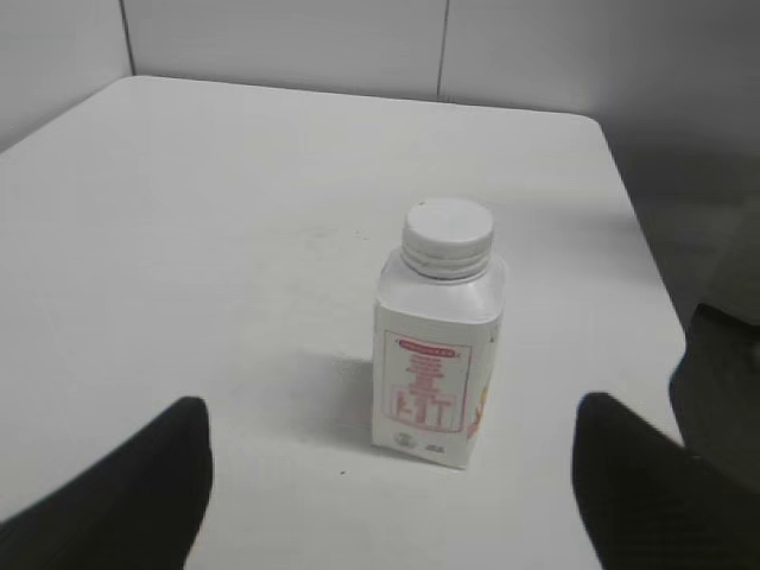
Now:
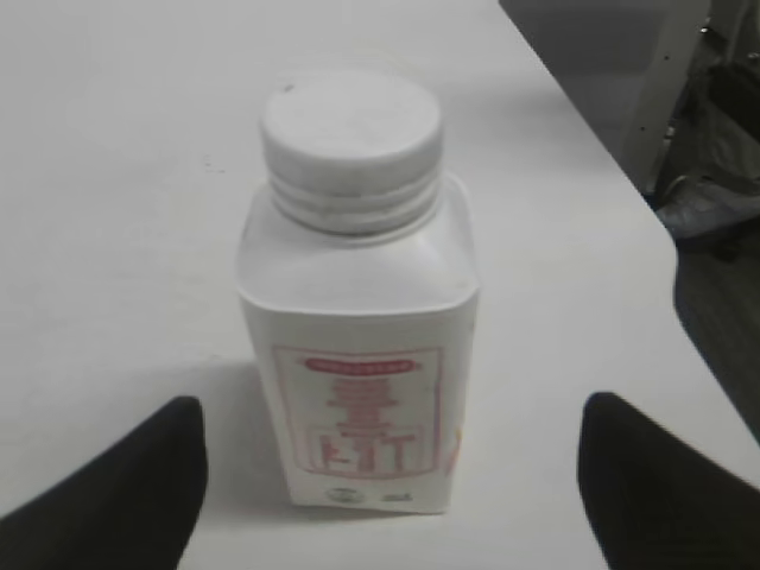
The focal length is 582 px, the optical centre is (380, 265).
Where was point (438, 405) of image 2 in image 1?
[467, 385]
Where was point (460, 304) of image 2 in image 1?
[485, 323]
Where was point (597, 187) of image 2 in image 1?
[636, 295]
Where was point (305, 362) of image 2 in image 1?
[399, 342]
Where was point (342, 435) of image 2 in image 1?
[410, 392]
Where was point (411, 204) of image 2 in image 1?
[468, 268]
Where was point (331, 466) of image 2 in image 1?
[401, 414]
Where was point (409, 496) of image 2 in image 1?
[442, 449]
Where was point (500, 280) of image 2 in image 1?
[541, 344]
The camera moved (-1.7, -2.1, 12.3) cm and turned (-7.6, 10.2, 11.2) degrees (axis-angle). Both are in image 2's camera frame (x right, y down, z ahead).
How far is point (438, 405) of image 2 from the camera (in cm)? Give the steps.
Same point in image 1: (467, 385)
Lens distortion: small
Corrected for the turn = (467, 385) rotated by (7.6, -10.2, -11.2) degrees = (376, 297)
Parallax in y = 297 - 405 = -108 px
Pixels from centre = 297 - 265 = 32 px
Depth = (focal length × move down - pixels from centre × move ahead) / parallax = (582 × (-2.1) - 32 × 12.3) / (-108) = (-1222.2 - 393.6) / (-108) = -1615.8 / (-108) = 15.0 cm
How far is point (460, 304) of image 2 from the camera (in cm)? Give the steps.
Same point in image 1: (485, 323)
Lens distortion: small
Corrected for the turn = (485, 323) rotated by (7.6, -10.2, -11.2) degrees = (382, 235)
Parallax in x = 382 - 460 = -78 px
Pixels from centre = 382 - 380 = 2 px
Depth = (focal length × move right - pixels from centre × move ahead) / parallax = (582 × (-1.7) - 2 × 12.3) / (-78) = (-989.4 - 24.6) / (-78) = -1014 / (-78) = 13.0 cm
